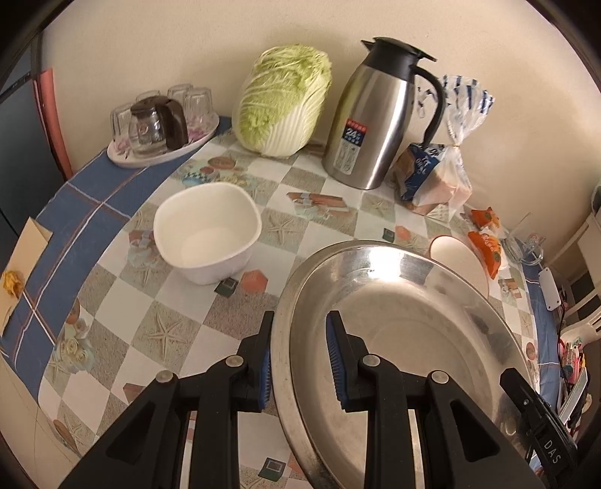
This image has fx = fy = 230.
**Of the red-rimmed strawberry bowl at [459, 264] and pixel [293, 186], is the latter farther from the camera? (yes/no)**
Yes.

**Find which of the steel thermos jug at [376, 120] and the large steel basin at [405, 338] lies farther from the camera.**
The steel thermos jug.

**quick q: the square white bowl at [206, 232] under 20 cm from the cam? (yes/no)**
No.

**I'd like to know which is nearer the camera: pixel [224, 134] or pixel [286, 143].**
Pixel [286, 143].

